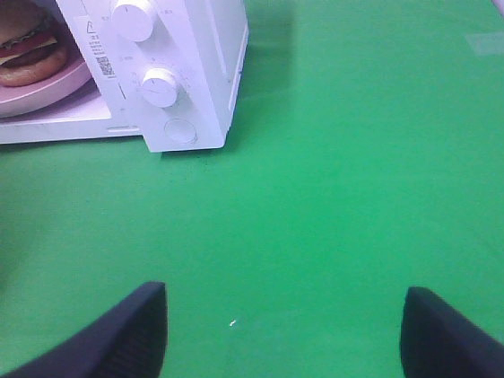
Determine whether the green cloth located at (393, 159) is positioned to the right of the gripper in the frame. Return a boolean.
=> true
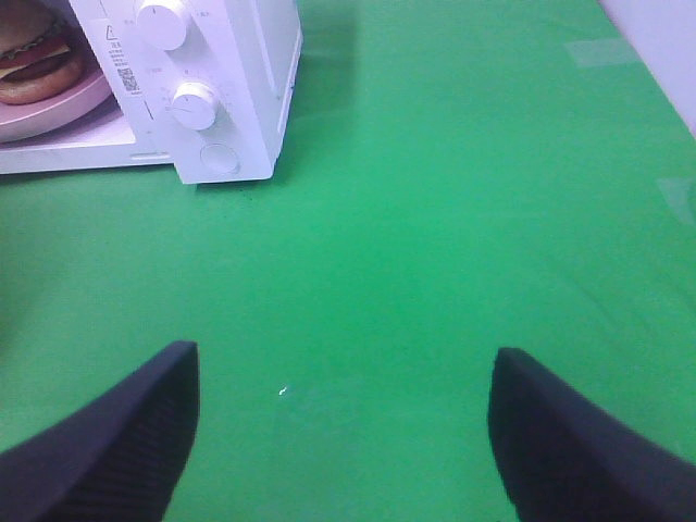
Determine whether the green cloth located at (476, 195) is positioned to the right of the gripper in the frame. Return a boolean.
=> true
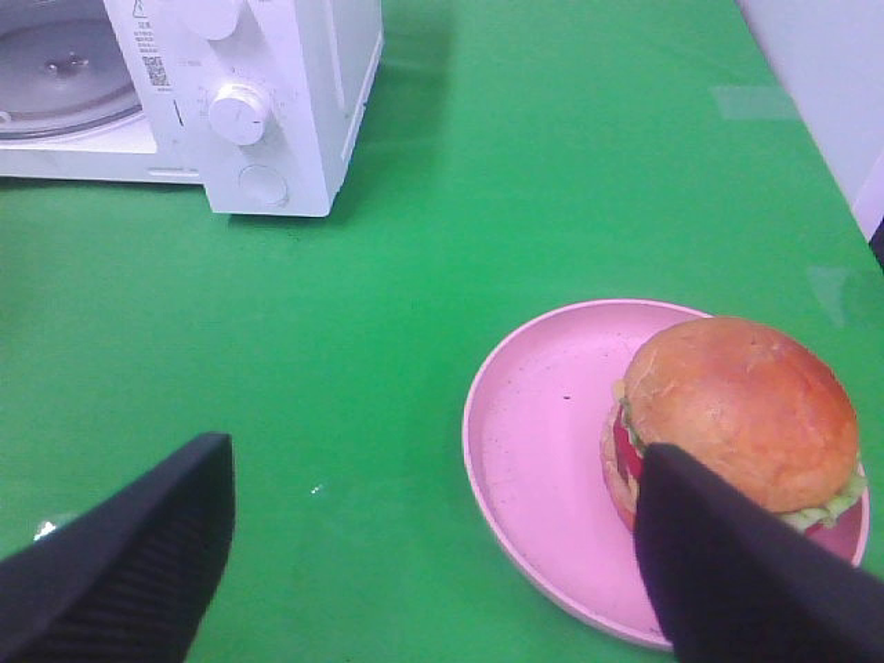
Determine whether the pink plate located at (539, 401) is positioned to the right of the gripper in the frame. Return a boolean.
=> true
